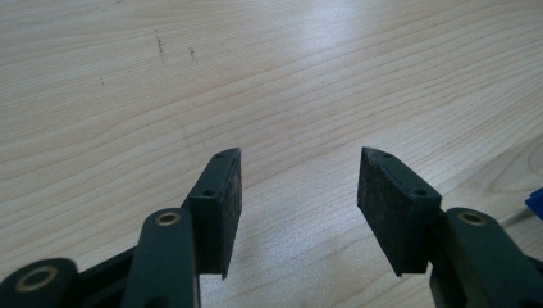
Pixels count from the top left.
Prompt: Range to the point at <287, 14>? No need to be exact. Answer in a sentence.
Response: The point at <287, 14> sits 225 millimetres from the camera.

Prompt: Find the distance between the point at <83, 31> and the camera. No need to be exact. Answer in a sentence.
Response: From where the picture was taken, the point at <83, 31> is about 218 millimetres away.

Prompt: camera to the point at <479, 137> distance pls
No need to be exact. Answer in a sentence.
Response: The range from the camera to the point at <479, 137> is 160 millimetres.

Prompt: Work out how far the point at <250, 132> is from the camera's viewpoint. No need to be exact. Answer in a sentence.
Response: The picture puts the point at <250, 132> at a depth of 165 millimetres.

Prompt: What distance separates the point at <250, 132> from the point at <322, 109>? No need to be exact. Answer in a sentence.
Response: From the point at <250, 132> to the point at <322, 109> it is 47 millimetres.

